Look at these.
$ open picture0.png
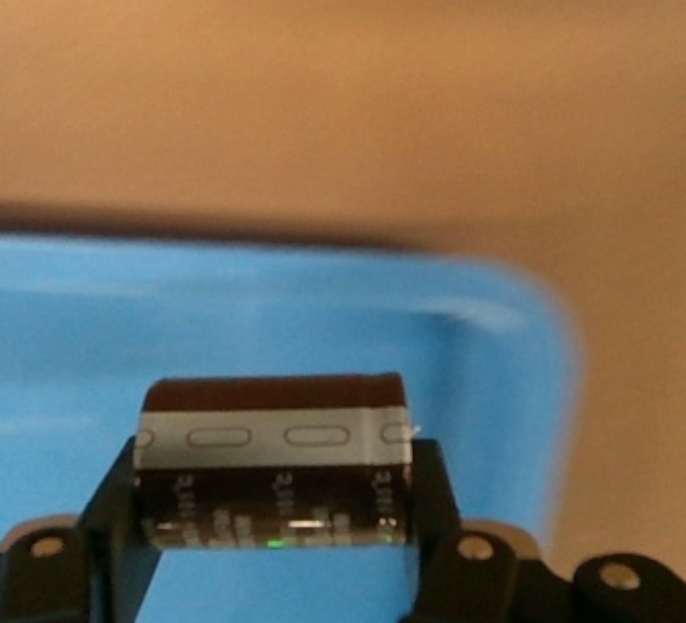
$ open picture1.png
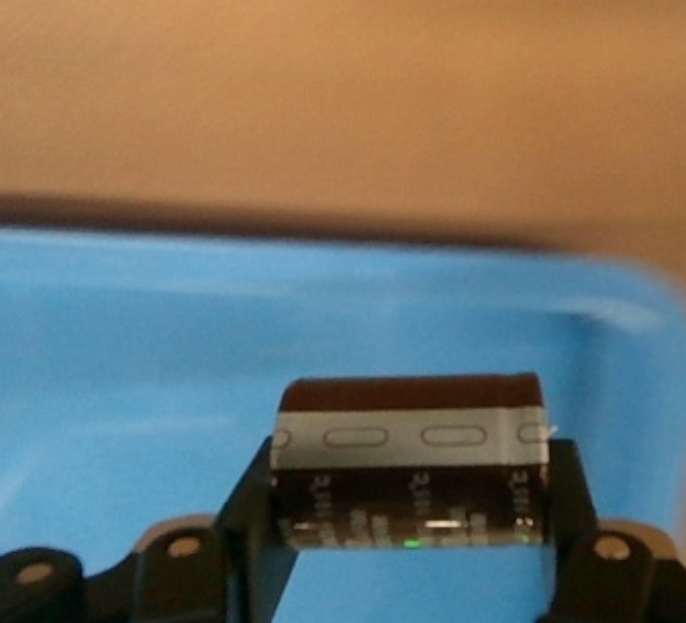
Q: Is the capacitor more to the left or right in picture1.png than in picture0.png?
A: right
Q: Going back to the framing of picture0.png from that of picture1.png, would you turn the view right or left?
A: right
